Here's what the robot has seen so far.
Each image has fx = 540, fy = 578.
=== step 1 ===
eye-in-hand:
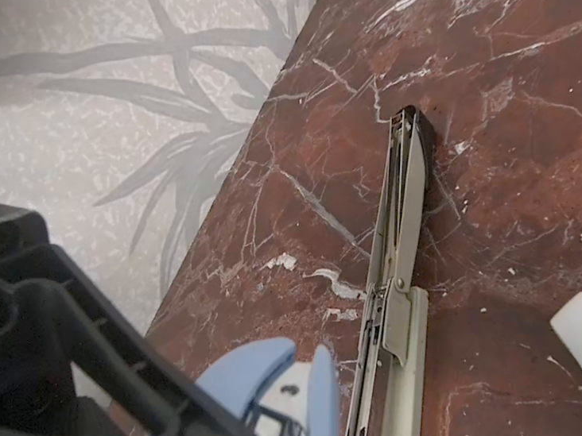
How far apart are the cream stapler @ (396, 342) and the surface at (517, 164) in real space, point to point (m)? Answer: The distance is about 0.130 meters.
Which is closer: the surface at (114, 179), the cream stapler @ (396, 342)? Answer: Looks like the cream stapler @ (396, 342).
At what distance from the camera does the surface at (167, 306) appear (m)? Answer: Around 0.639 meters.
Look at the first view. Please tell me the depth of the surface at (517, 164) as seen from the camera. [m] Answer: About 0.333 meters.
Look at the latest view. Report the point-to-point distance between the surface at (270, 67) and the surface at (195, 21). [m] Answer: Around 0.122 meters.
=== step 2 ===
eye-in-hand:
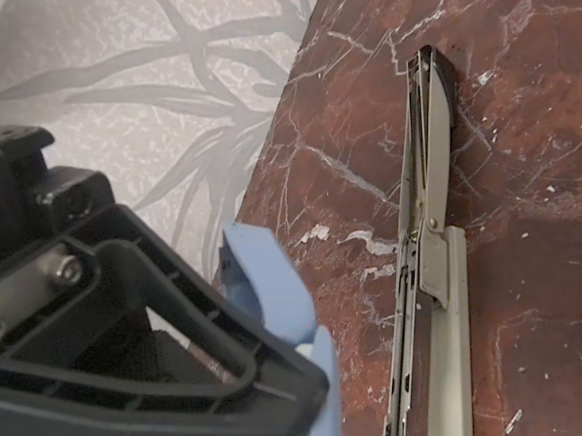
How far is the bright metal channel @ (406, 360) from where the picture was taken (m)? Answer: Somewhere near 0.282 meters.
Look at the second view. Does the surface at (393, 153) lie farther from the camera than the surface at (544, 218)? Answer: yes
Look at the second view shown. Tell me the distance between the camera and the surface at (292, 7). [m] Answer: Its depth is about 0.781 meters.
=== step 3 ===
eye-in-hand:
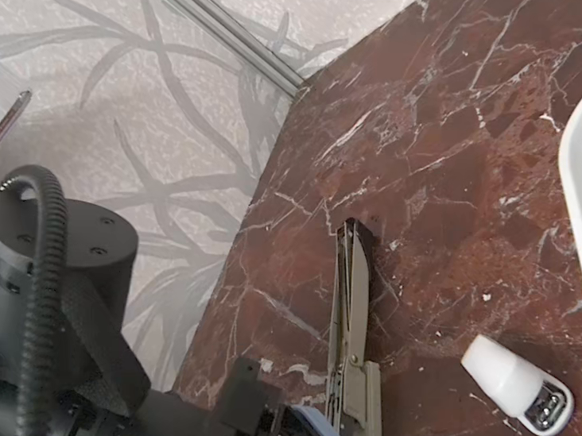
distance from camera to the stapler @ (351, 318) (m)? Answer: Estimated at 0.424 meters.
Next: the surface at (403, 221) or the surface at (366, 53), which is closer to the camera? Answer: The surface at (403, 221) is closer.
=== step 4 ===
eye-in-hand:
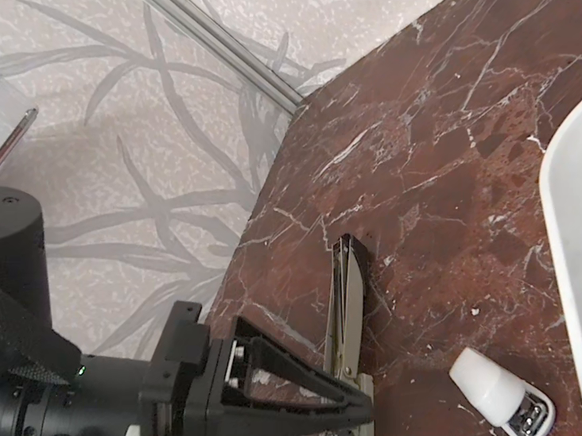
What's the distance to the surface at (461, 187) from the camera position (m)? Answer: The camera is 0.449 meters from the surface at (461, 187).
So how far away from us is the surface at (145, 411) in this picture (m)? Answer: Roughly 0.218 meters from the viewpoint.
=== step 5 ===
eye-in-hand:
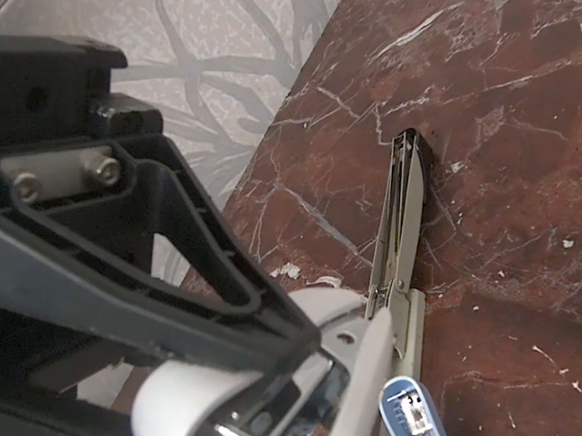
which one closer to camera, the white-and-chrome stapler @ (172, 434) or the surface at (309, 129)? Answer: The white-and-chrome stapler @ (172, 434) is closest.
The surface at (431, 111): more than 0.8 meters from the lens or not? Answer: no
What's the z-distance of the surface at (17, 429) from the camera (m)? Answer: Depth: 0.113 meters.
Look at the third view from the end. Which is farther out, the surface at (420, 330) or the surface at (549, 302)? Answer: Farther: the surface at (420, 330)
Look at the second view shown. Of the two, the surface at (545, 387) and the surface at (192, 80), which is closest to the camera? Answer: The surface at (545, 387) is closer to the camera.
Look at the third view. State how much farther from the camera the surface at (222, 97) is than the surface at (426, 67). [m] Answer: Something like 0.329 meters.
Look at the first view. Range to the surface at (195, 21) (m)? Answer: Close to 0.728 meters.
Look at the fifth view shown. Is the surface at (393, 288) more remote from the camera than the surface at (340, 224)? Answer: no
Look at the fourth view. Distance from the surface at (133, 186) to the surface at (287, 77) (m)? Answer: Around 0.330 meters, point to point.
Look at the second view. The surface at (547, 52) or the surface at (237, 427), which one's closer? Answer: The surface at (237, 427) is closer to the camera.
